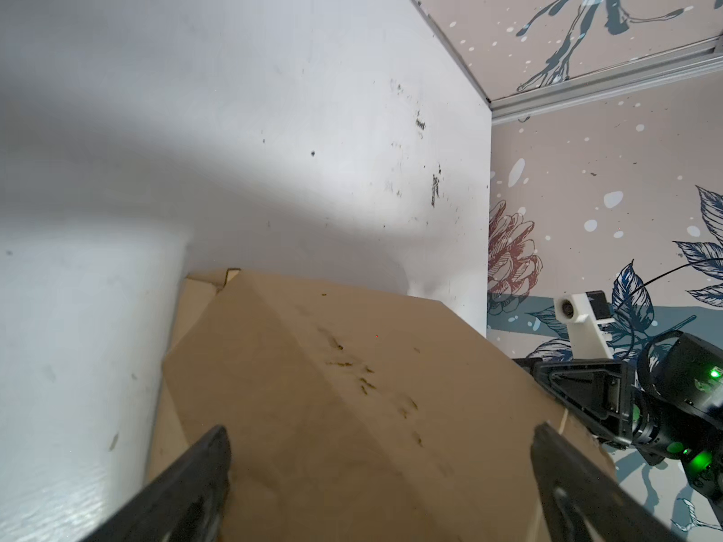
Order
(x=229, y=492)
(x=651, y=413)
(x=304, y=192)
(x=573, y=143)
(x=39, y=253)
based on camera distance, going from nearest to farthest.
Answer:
(x=229, y=492), (x=39, y=253), (x=304, y=192), (x=651, y=413), (x=573, y=143)

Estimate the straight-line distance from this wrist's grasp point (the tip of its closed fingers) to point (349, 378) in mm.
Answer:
36

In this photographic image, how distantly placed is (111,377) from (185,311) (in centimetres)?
4.6

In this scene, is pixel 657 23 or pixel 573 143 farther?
pixel 573 143

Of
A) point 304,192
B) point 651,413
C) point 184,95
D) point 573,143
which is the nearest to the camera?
point 184,95

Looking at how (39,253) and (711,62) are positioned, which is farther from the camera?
(711,62)

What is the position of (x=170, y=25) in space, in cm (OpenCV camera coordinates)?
(-11.4, -13.8, 18.8)

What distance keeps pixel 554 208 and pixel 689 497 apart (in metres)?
0.56

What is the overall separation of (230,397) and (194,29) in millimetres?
211

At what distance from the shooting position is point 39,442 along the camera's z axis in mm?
156

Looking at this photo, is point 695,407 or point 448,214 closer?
point 695,407

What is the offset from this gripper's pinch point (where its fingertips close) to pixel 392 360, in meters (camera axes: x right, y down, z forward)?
(0.012, -0.004, 0.069)

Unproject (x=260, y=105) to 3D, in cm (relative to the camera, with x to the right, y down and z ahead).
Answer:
(-7.6, -11.8, 23.6)

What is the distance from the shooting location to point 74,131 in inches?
6.26

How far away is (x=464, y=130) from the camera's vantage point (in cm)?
55.7

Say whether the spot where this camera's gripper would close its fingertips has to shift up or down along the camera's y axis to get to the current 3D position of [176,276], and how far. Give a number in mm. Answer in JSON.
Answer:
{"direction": "up", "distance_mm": 46}

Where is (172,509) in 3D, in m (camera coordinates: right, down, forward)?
(-0.042, 0.051, 0.073)

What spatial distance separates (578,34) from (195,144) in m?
0.65

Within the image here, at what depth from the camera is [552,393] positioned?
0.27 m

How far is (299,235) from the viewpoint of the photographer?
0.27 metres

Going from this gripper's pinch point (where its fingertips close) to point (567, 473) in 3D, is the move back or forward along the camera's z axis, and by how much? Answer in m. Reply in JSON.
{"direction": "back", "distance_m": 0.020}

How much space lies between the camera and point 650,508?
1.867 feet

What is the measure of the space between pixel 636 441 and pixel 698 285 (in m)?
0.41

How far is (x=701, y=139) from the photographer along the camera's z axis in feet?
1.67

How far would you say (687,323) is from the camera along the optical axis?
52.5 centimetres

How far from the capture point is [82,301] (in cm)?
16.4

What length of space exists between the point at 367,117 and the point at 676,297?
64.6 centimetres
